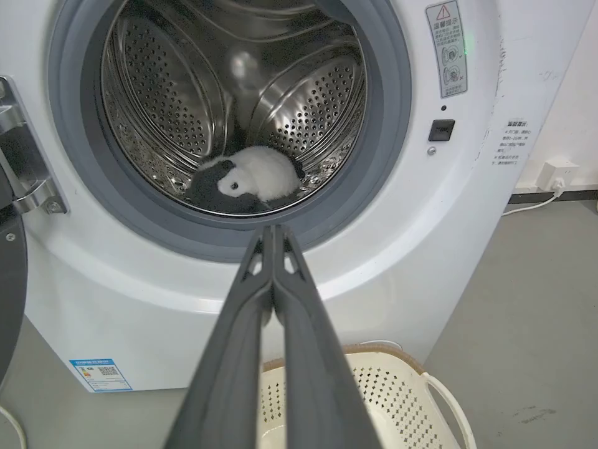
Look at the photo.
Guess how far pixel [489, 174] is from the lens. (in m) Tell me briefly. Roughly 0.344 m.
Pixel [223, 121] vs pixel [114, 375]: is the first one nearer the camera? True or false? False
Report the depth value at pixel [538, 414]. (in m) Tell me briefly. Roughly 0.557 m from the viewpoint.
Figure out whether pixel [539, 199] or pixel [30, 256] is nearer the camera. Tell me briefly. pixel [30, 256]
